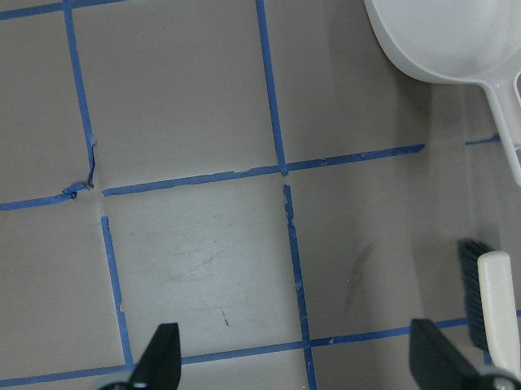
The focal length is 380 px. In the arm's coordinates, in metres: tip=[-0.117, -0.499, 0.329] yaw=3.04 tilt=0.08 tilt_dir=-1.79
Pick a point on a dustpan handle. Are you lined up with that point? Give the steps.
Dustpan handle: at (501, 91)
Spot straight below the gripper: (272, 232)
Gap right in the image ~ 0.253 m
Gap up in the image ~ 0.159 m
Image right, in the arm's axes = (cos(yaw), sin(yaw)) = (cos(3.04), sin(3.04)) = (-0.995, 0.101)
Image up, in the arm's axes = (-sin(yaw), cos(yaw)) = (-0.101, -0.995)
Move = gap right * image right + gap up * image up = 0.253 * (-0.995, 0.101) + 0.159 * (-0.101, -0.995) = (-0.268, -0.133) m
Target = tip + move = (-0.117, -0.499) + (-0.268, -0.133) = (-0.385, -0.632) m
Length of the move = sqrt((-0.268)**2 + (-0.133)**2) = 0.299 m
Lined up (within 0.02 m)? 0.299 >= 0.02, so no
